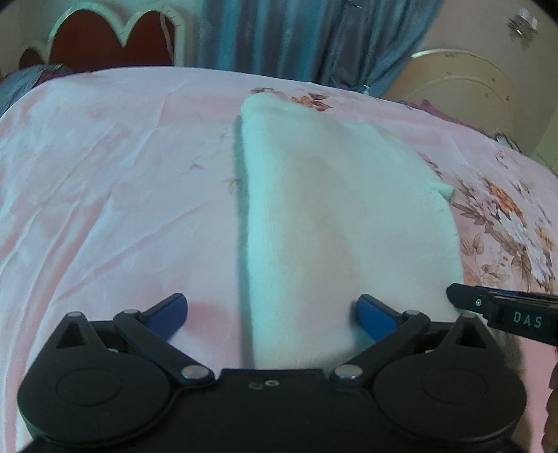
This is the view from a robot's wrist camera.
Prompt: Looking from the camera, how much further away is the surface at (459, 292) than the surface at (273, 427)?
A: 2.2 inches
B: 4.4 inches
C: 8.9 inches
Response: B

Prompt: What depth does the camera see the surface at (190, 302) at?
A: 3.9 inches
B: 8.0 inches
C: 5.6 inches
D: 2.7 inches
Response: C

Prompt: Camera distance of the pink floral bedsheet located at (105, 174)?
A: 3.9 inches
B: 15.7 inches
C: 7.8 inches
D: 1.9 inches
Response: C

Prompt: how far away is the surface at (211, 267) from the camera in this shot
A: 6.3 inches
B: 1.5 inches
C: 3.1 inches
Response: A

